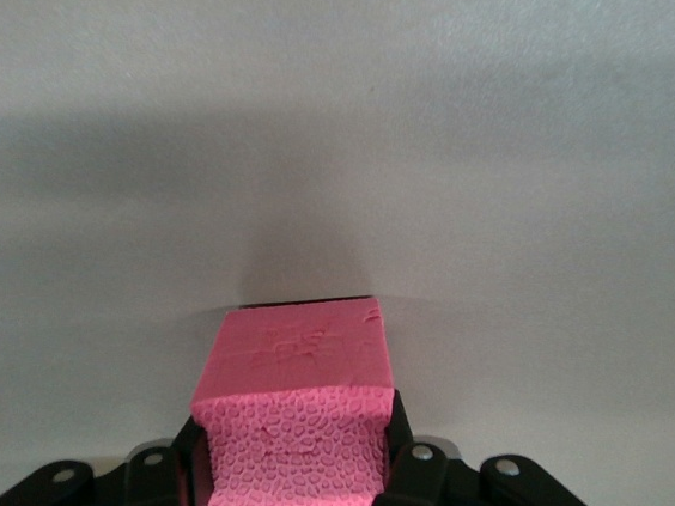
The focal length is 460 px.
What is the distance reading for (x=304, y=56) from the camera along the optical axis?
15.5 centimetres

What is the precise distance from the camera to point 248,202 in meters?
0.17

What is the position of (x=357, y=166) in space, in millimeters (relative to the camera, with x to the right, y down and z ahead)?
(7, -31, 168)

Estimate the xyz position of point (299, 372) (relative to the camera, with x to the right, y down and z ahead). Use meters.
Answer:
(-0.011, 0.035, 0.136)

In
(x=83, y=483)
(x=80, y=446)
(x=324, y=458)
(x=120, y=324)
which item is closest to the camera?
(x=83, y=483)

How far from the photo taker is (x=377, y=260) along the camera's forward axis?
0.593 ft

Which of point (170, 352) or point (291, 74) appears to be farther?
point (170, 352)

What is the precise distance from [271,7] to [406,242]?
95mm

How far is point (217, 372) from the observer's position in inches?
5.51

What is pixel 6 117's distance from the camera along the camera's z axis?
163 millimetres

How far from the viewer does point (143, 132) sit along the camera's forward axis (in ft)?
0.54

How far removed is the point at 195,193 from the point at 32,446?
151 millimetres

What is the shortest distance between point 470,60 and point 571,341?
12.0 cm

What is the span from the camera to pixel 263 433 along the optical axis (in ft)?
0.42

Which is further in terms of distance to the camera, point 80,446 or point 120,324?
point 80,446

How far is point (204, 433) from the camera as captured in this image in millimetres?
130

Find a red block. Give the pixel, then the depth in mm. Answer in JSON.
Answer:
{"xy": [293, 414], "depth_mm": 128}

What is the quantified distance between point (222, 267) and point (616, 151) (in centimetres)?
15.3
